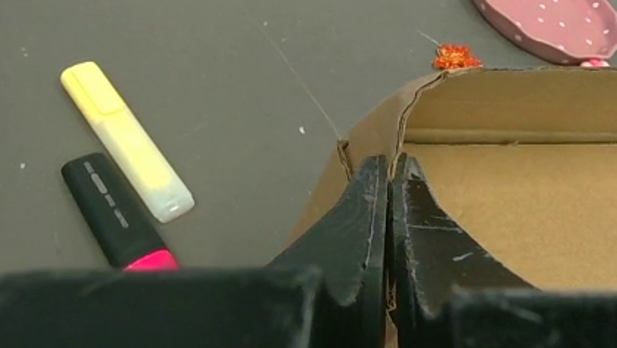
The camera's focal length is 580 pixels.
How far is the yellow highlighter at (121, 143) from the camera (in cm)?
32.7
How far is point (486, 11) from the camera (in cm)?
57.9
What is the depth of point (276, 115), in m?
0.404
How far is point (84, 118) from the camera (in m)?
0.345
